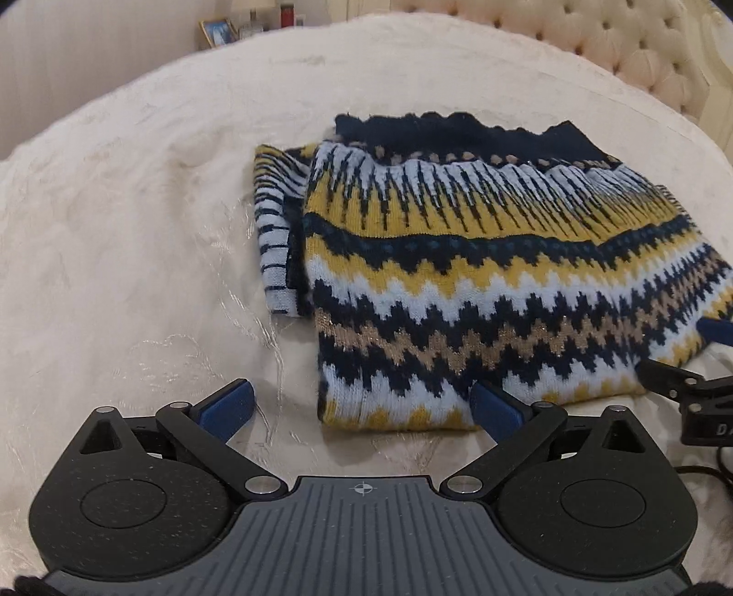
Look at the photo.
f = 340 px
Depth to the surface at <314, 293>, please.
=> Around 14.0cm.
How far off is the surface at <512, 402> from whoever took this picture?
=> Around 10.1cm.
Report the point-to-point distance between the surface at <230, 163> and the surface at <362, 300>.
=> Around 16.9cm.
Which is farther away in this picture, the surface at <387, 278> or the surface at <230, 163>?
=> The surface at <230, 163>.
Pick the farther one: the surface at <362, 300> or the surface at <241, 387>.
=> The surface at <362, 300>.
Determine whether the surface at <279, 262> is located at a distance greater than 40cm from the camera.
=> No.
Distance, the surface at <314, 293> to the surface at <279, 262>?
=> Around 3.3cm.
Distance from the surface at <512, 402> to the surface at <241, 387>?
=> Around 9.6cm.
